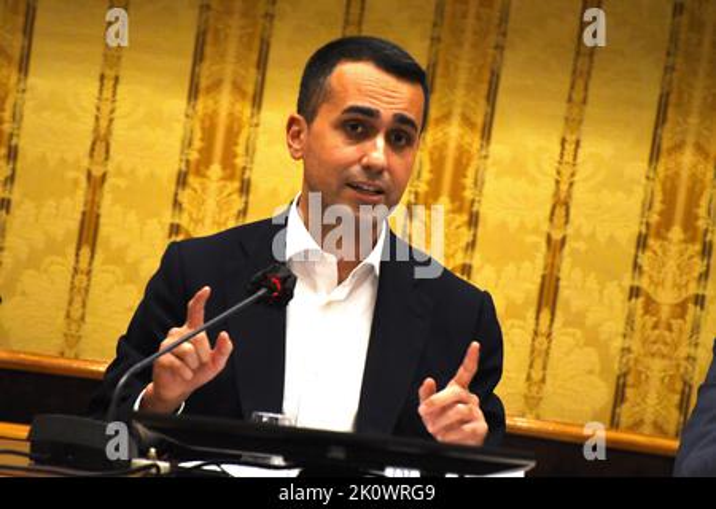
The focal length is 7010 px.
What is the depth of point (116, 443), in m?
7.133
